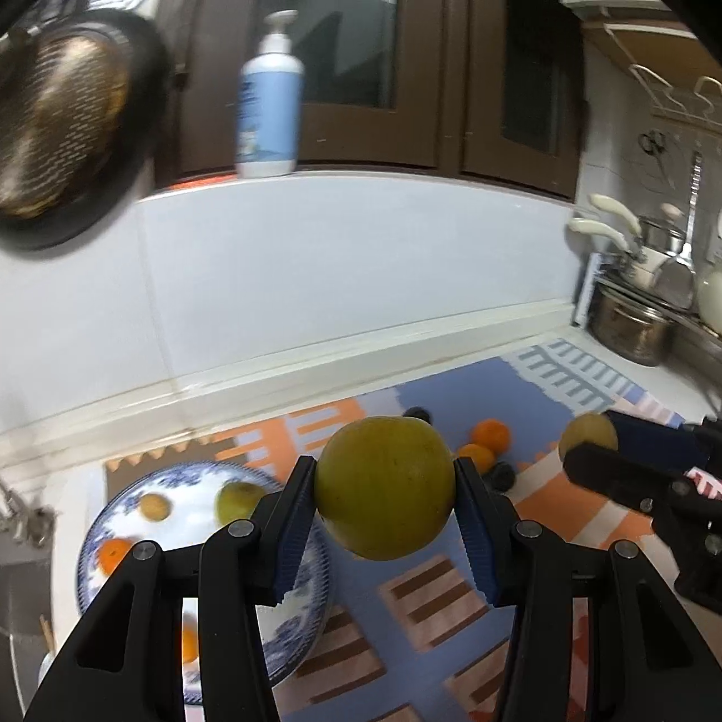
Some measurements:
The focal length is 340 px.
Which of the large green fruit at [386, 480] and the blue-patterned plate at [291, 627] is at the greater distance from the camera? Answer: blue-patterned plate
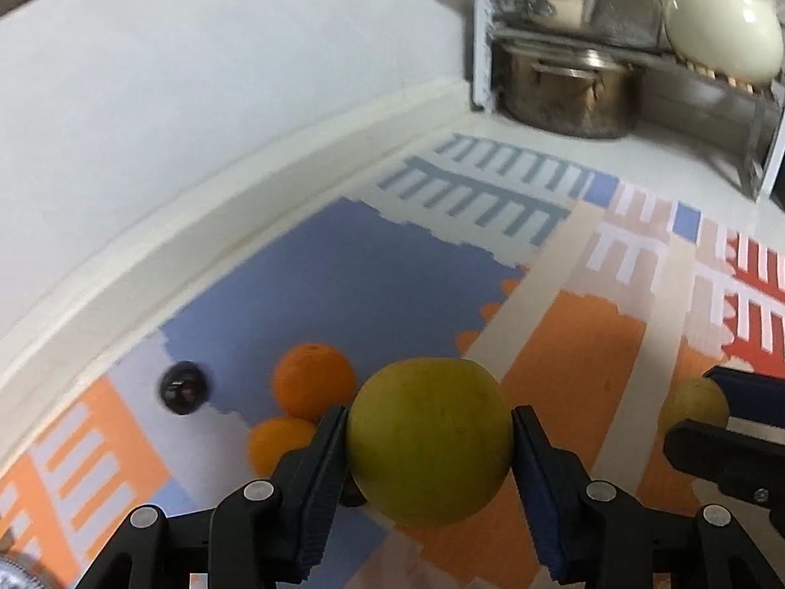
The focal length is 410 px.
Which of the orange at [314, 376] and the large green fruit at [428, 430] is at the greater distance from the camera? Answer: orange
